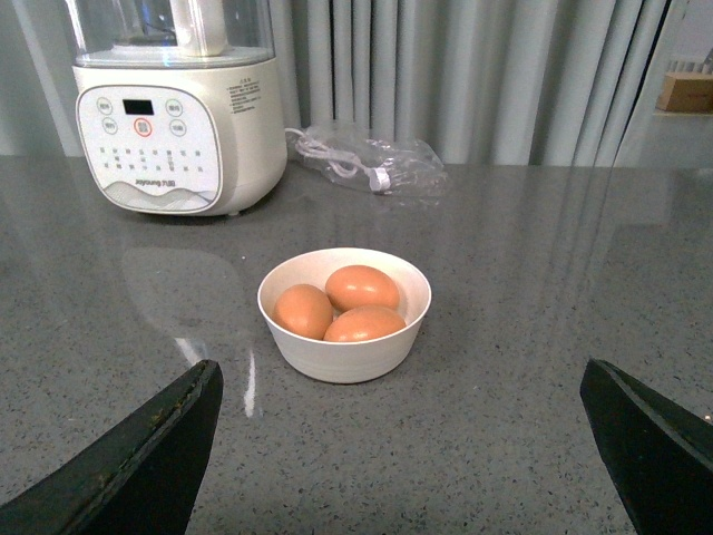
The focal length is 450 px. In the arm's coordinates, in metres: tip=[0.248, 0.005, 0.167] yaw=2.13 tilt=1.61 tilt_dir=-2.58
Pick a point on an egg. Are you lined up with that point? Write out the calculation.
Egg: pixel (303, 311)
Where the gripper would land if lowered straight down: below the picture
Gap right in the picture ≈ -0.047 m
Gap up in the picture ≈ 0.174 m
Picture right, in the arm's axes = (cos(yaw), sin(yaw)) = (cos(2.13), sin(2.13)) = (-0.531, 0.848)
Picture up, in the arm's axes = (-sin(yaw), cos(yaw)) = (-0.848, -0.531)
Move = gap right × picture right + gap up × picture up = -0.047 × (-0.531, 0.848) + 0.174 × (-0.848, -0.531) = (-0.123, -0.132) m
New position = tip + move = (0.248, 0.005) + (-0.123, -0.132) = (0.125, -0.127) m
Distance to move = √((-0.123)² + (-0.132)²) = 0.180 m
Lined up (within 0.02 m)? 0.180 ≥ 0.02, so no
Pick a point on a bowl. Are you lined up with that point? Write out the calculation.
Bowl: pixel (345, 362)
Where the gripper would land if lowered straight down: below the picture
Gap right in the picture ≈ -0.018 m
Gap up in the picture ≈ 0.139 m
Picture right, in the arm's axes = (cos(yaw), sin(yaw)) = (cos(2.13), sin(2.13)) = (-0.531, 0.848)
Picture up, in the arm's axes = (-sin(yaw), cos(yaw)) = (-0.848, -0.531)
Move = gap right × picture right + gap up × picture up = -0.018 × (-0.531, 0.848) + 0.139 × (-0.848, -0.531) = (-0.108, -0.089) m
New position = tip + move = (0.248, 0.005) + (-0.108, -0.089) = (0.140, -0.084) m
Distance to move = √((-0.108)² + (-0.089)²) = 0.140 m
Lined up (within 0.02 m)? 0.140 ≥ 0.02, so no
